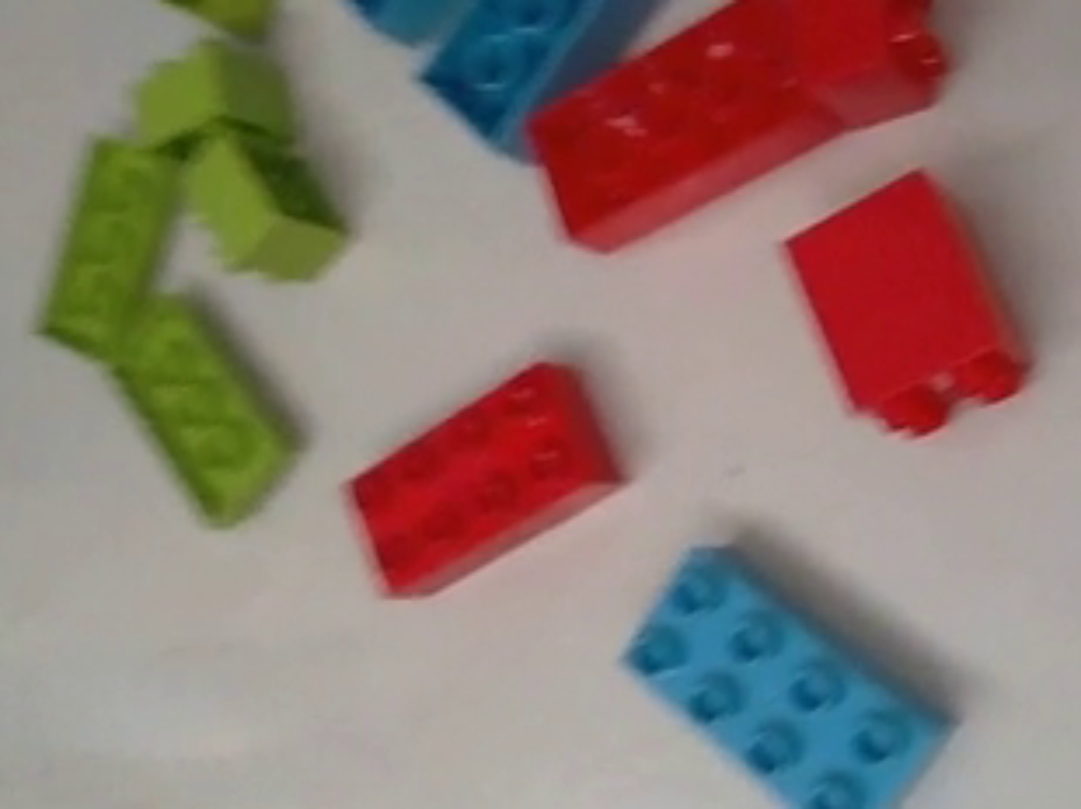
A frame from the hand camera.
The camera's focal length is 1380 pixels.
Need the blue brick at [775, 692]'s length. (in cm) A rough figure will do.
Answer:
6 cm
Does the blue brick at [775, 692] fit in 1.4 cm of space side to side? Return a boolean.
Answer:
false
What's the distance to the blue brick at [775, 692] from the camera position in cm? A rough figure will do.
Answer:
28 cm
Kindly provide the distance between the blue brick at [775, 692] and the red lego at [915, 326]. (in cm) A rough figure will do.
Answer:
8 cm
